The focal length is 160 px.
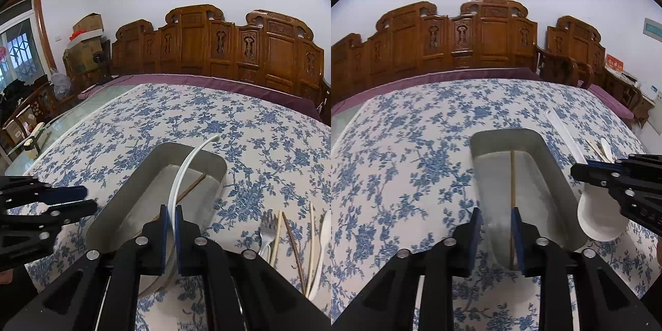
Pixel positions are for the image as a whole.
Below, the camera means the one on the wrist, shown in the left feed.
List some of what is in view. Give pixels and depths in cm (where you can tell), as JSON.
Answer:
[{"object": "grey metal tray", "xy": [131, 183], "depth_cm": 23.0}, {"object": "white ladle-like spoon", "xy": [184, 168]}, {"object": "brown chopstick", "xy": [192, 187], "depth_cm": 25.6}, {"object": "fork", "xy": [266, 229], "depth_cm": 18.2}, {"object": "glass side table", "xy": [52, 132]}]

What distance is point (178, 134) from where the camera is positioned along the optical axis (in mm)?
368

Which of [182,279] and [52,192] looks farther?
[182,279]

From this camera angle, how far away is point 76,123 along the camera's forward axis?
21.64 inches

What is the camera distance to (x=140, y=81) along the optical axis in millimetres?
1194

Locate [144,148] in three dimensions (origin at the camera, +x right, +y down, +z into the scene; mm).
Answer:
(-48, -38, 352)

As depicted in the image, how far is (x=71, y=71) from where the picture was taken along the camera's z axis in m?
1.363

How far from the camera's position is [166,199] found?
250 millimetres

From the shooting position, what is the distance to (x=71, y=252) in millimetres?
200

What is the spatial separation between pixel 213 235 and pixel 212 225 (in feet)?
0.052

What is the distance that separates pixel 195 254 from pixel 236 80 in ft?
4.069

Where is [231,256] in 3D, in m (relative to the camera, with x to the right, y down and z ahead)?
(0.035, 0.048, 0.068)

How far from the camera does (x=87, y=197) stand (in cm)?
27.9

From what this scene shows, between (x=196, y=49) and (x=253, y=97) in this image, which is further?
(x=196, y=49)

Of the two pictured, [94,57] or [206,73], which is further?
[94,57]

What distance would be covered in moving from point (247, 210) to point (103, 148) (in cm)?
35.2

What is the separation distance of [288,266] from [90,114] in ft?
2.419

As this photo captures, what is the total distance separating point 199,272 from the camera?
0.064m
